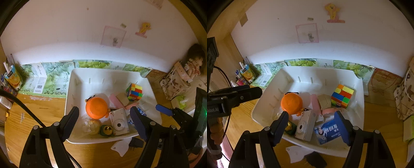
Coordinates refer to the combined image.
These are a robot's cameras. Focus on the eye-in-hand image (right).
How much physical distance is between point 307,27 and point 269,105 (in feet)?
1.01

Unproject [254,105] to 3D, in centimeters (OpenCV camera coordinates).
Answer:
(-30.5, 7.3, 33.9)

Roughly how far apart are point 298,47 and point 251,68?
1.480 feet

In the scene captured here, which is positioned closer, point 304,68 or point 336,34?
point 336,34

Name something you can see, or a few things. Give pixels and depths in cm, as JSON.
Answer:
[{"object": "orange ball", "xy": [291, 103], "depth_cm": 25.3}]

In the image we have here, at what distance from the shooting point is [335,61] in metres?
0.26

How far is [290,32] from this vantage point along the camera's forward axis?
0.21 meters

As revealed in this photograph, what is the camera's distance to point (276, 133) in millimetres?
68

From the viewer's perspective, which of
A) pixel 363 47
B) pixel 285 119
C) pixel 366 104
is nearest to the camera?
pixel 285 119

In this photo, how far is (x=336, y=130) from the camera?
18.6 centimetres

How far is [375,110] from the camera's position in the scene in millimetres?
217

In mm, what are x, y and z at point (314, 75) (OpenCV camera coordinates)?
(11, -62, 305)

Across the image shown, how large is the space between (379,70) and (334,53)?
18.2 cm

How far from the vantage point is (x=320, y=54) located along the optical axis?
259 mm

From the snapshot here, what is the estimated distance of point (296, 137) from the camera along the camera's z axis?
19.7 centimetres

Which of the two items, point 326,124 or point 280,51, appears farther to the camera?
point 280,51

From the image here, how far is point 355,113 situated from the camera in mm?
206

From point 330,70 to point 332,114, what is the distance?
0.484 ft
